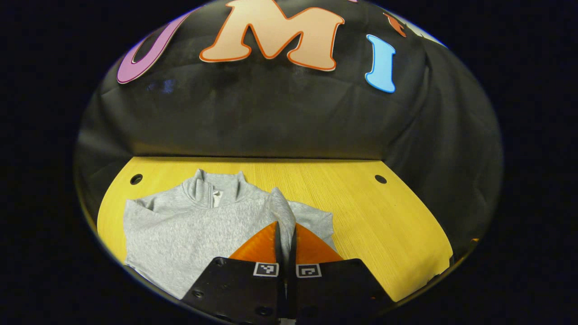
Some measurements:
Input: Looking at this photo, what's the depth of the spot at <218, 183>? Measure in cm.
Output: 31.7 centimeters
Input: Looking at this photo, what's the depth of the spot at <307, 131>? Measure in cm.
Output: 38.7 centimeters
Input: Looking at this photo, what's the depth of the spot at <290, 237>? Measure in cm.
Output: 11.4 centimeters
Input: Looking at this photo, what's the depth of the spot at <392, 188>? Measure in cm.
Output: 40.2 centimeters
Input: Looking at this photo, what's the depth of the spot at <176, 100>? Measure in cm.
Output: 25.5 centimeters
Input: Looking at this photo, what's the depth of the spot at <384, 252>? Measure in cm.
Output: 20.8 centimeters
